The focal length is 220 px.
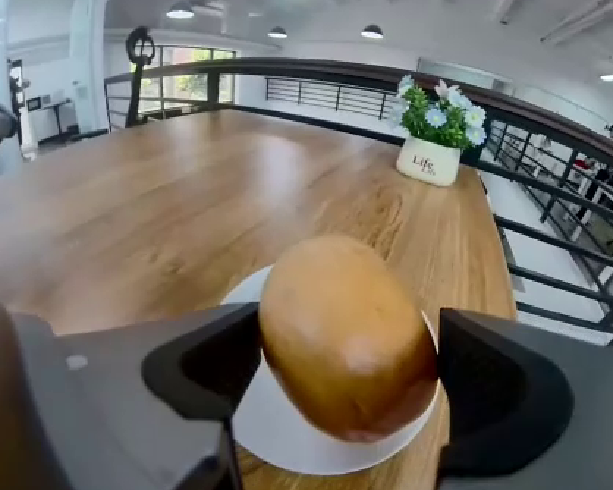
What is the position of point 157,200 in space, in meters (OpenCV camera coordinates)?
(-0.201, -0.051, 0.273)

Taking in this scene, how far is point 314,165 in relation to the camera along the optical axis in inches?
15.30

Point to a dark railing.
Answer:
(581, 182)

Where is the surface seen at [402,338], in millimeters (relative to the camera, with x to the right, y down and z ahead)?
(31, 33, 70)

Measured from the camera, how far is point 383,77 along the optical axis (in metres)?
0.54

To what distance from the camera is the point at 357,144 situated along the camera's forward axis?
20.62 inches

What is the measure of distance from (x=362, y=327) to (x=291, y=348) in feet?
0.09

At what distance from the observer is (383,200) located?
11.88 inches

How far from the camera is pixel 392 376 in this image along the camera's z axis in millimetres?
68

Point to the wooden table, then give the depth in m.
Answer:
[156, 197], 0.277 m

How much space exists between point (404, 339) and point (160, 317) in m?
0.17

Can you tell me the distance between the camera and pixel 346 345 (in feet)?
0.23

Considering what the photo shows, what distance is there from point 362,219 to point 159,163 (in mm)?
373

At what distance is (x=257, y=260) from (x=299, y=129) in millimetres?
526

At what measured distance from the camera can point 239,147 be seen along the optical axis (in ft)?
1.46

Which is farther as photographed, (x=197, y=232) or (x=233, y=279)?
(x=197, y=232)

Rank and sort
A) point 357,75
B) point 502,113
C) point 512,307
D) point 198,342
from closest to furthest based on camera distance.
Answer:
1. point 198,342
2. point 512,307
3. point 502,113
4. point 357,75

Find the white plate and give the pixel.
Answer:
[304,442]

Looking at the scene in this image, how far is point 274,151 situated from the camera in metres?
0.43

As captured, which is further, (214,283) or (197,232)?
(197,232)

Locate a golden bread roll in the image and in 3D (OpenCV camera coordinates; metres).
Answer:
(342, 326), at (0.011, 0.027, 0.071)
